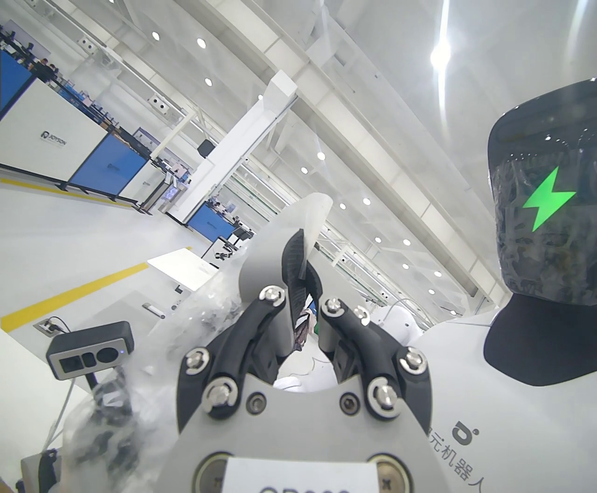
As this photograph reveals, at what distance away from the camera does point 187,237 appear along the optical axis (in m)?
5.78

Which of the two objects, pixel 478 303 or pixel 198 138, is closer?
pixel 198 138

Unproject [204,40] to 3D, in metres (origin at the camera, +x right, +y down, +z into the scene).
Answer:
(-3.228, -6.571, 6.703)

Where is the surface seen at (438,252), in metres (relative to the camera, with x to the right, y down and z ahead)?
(5.411, 0.269, 8.989)

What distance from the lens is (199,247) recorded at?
18.767ft

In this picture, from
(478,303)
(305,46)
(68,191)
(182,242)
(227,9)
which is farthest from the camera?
(478,303)

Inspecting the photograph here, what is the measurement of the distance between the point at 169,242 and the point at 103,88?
5.99m

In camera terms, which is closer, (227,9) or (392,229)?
(227,9)

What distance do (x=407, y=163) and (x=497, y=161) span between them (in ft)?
28.96

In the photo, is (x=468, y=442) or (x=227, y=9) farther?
(x=227, y=9)

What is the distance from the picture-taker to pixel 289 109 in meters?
7.89

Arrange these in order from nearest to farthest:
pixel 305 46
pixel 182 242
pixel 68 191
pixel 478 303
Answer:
pixel 68 191 → pixel 182 242 → pixel 305 46 → pixel 478 303

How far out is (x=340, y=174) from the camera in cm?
926.7

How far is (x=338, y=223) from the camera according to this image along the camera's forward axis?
1029.5 centimetres

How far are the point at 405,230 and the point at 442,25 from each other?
6462mm

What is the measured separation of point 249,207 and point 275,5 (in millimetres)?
6722

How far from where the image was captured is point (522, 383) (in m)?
0.19

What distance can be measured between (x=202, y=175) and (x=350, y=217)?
6.46 meters

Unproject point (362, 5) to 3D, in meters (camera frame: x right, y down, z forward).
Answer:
(1.515, -6.412, 5.467)

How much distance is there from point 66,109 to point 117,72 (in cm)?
654.5

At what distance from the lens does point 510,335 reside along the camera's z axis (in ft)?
0.79

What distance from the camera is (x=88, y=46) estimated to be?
5.79 m

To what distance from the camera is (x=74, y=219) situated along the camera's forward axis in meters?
2.46
